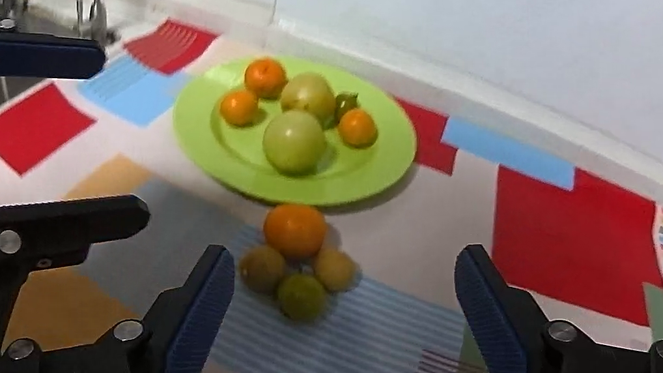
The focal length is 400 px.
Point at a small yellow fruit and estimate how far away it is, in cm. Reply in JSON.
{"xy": [333, 267], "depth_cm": 23.5}
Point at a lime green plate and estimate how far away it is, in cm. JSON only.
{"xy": [228, 152], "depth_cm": 31.3}
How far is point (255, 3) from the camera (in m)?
0.46
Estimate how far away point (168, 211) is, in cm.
26.2
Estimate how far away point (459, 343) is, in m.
0.23
